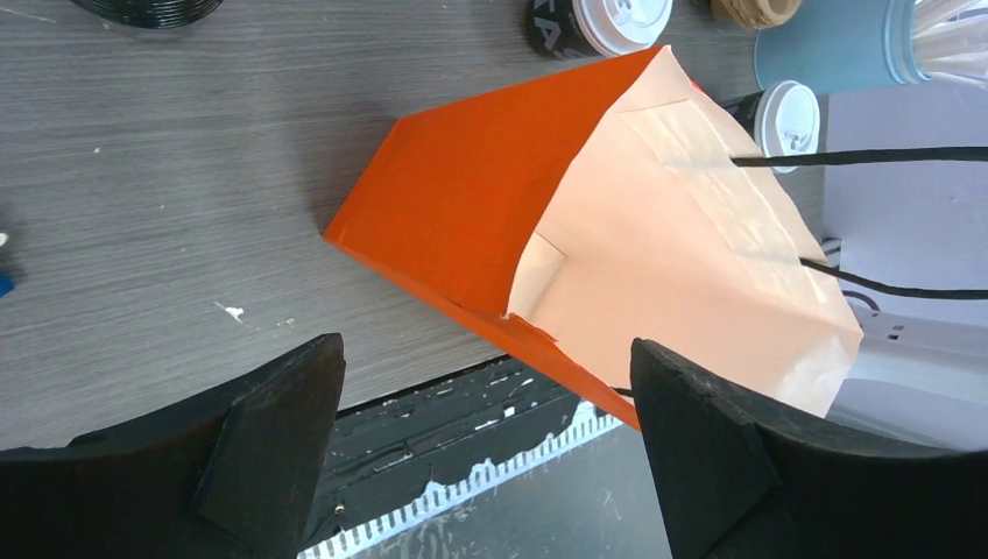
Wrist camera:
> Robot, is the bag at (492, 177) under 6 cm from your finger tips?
Nope
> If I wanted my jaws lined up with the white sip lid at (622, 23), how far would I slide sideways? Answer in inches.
3.7 in to the right, approximately.
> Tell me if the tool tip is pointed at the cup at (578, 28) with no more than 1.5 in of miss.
Nope
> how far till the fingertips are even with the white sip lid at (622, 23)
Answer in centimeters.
29.0 cm or so.
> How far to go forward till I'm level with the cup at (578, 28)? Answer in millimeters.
301 mm forward.
